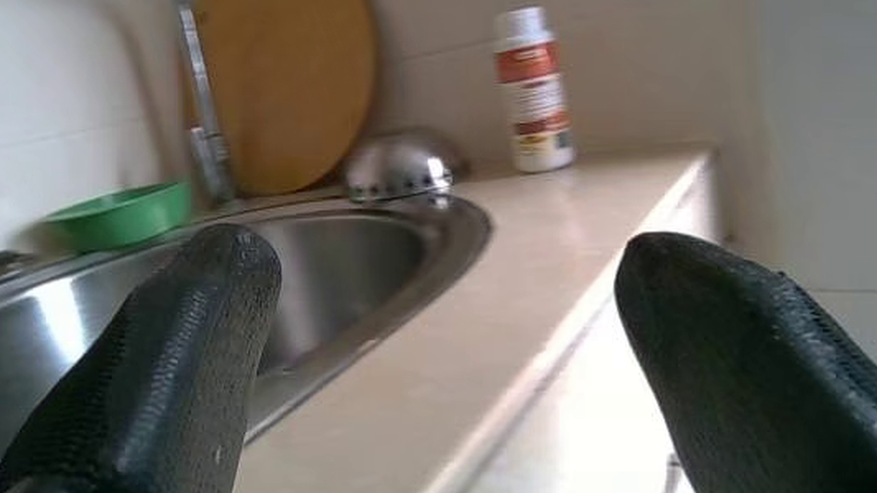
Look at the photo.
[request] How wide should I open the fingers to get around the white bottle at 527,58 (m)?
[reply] 0.048
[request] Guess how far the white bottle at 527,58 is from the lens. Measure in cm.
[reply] 54.3
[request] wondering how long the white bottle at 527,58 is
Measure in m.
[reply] 0.132
